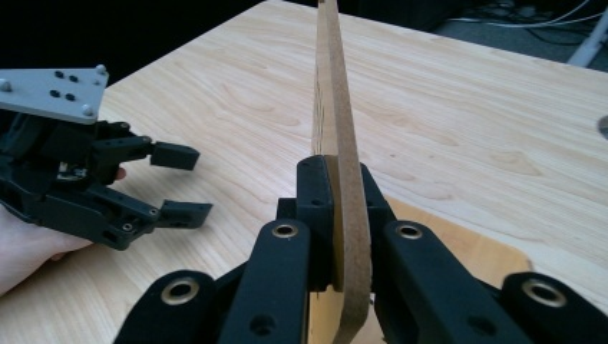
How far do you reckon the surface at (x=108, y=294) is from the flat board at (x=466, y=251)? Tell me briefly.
Close to 10in.
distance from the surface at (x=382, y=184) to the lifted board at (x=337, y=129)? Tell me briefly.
About 8in.
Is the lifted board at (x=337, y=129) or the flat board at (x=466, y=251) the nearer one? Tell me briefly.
The lifted board is the nearer one.
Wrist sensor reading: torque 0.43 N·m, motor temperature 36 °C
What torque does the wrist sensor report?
0.43 N·m
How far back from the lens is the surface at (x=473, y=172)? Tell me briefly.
It's roughly 10in from the lens.
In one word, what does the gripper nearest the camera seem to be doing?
Holding
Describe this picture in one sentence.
A black gripper holds a thin brown board upright over a pale wood-grain table, with a second black gripper and part of a person's hand at the left.
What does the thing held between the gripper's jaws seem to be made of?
It seems to be made of wood or fibreboard.
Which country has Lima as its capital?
Peru
